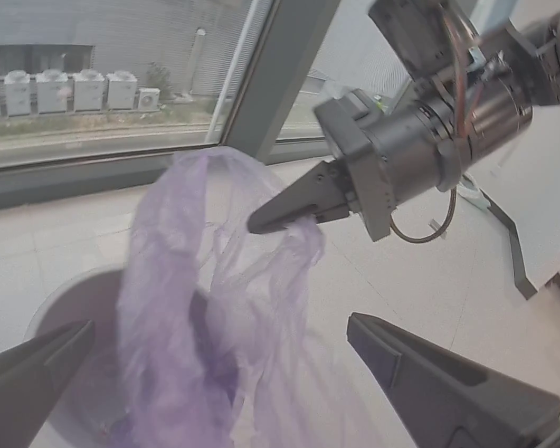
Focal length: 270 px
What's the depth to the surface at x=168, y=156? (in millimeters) 749
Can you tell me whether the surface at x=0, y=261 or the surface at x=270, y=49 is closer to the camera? surface at x=0, y=261
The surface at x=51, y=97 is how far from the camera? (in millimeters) 420
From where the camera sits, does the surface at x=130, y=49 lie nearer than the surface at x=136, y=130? Yes.
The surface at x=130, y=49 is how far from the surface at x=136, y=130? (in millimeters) 231
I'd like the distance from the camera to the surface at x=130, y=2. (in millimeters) 396
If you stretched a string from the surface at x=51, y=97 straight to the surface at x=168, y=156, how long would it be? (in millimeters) 373
